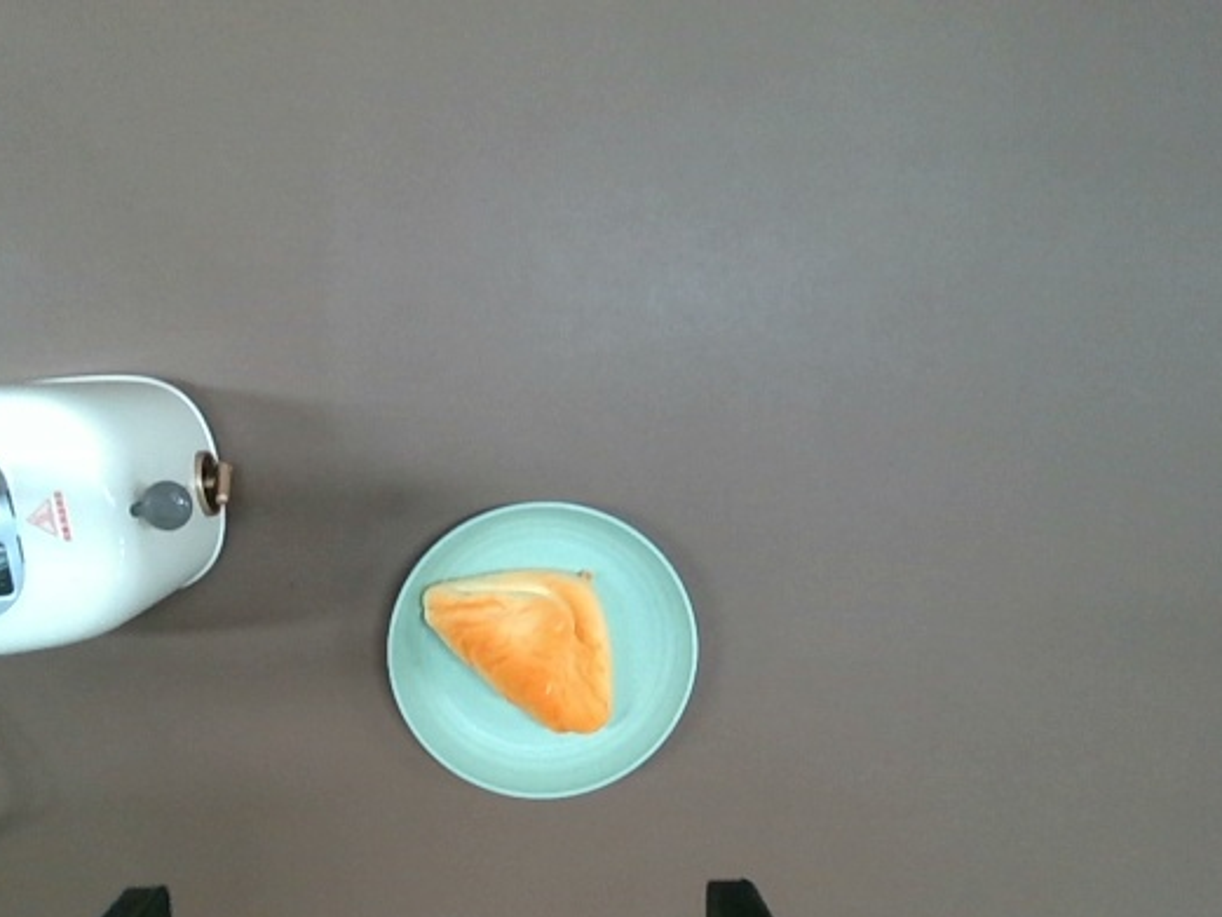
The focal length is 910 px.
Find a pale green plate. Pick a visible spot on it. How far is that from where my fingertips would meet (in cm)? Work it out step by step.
Where the fingertips would meet: at (448, 875), depth: about 15.5 cm
Pale green plate: at (481, 737), depth: about 60.9 cm
Ahead = object depth - fingertip depth = 60.9 - 15.5 = 45.4 cm
Right of the fingertips: about -0.6 cm
Down from the fingertips: about 6.3 cm
Distance = sqrt(ahead^2 + right^2 + down^2) = sqrt(45.4^2 + (-0.6)^2 + 6.3^2) = 45.8 cm
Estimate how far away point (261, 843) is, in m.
0.63
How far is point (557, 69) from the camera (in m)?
0.54
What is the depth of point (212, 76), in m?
0.53
